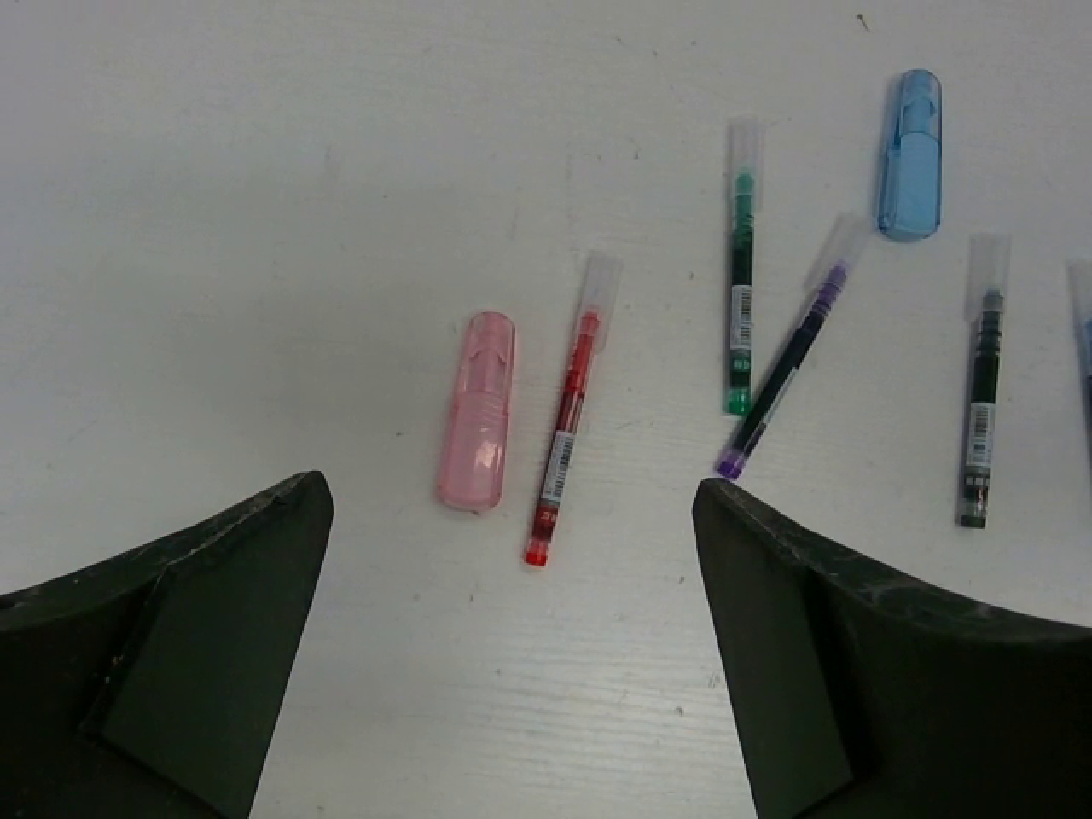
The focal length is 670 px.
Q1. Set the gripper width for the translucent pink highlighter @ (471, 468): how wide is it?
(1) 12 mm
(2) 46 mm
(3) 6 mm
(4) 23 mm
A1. 4

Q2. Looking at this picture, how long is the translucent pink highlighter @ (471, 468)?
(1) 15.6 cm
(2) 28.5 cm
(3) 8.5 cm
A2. 3

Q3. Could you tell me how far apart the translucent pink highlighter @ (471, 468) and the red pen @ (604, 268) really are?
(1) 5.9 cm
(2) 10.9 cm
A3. 2

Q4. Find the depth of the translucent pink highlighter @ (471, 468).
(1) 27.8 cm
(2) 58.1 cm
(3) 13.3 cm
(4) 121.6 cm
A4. 1

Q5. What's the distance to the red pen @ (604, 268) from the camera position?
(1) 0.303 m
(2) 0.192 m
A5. 1

